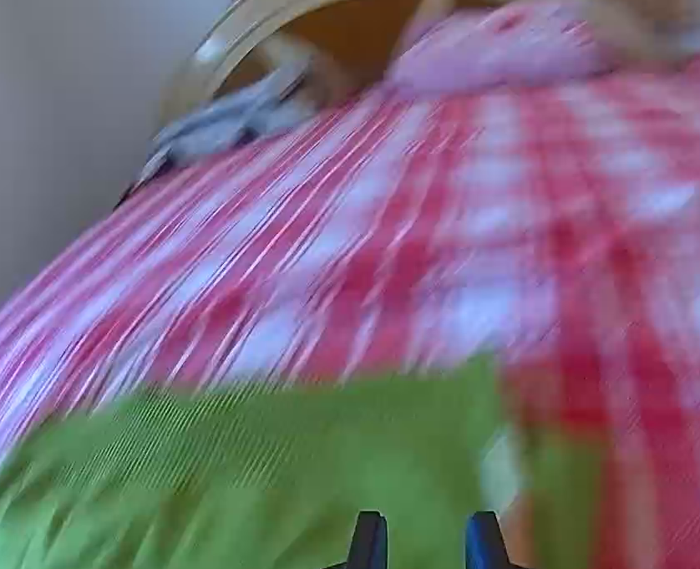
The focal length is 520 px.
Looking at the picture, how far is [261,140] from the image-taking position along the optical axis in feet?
4.522

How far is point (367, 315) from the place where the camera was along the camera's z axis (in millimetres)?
371

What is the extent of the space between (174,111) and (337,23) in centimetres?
70.1

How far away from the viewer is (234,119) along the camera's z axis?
147.4cm

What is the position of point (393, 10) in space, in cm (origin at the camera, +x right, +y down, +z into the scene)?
(10.5, -88.8, 147.5)

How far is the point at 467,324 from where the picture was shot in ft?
1.047

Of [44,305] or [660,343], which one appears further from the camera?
[44,305]

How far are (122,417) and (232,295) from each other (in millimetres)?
174

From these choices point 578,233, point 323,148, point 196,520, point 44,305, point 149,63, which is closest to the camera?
point 196,520

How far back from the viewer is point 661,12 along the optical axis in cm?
125.5

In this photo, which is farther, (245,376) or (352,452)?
(245,376)

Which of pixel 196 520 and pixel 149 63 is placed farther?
pixel 149 63

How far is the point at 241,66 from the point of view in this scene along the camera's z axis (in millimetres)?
1685

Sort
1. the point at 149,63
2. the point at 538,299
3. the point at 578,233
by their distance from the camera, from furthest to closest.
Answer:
1. the point at 149,63
2. the point at 578,233
3. the point at 538,299

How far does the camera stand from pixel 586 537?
16.3cm

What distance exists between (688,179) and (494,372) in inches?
13.76

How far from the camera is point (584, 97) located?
0.879 meters

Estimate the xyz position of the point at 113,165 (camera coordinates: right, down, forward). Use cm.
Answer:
(-102.5, -55.8, 202.7)

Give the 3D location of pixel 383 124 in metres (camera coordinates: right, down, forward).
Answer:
(0.061, -0.333, 1.026)

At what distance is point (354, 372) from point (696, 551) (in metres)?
0.217

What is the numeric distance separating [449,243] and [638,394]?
0.232 meters

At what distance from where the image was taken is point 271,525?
208 millimetres

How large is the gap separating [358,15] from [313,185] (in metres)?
1.060
